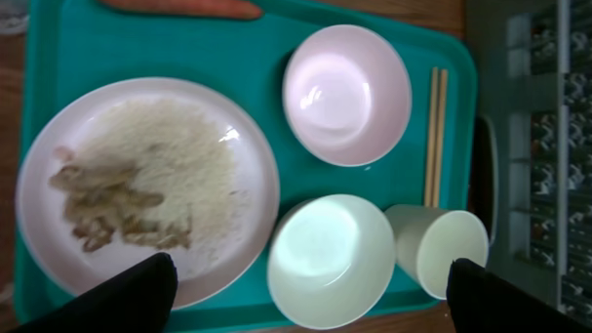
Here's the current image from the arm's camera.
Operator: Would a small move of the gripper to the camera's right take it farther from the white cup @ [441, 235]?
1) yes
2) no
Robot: 2) no
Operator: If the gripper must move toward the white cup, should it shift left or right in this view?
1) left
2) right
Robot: 2) right
